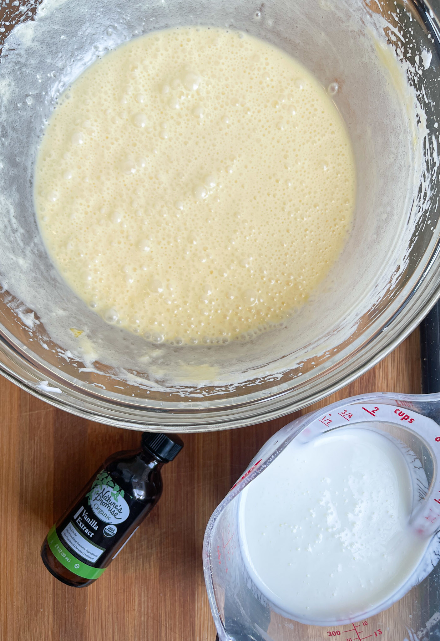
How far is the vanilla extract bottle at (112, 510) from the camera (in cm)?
35.3
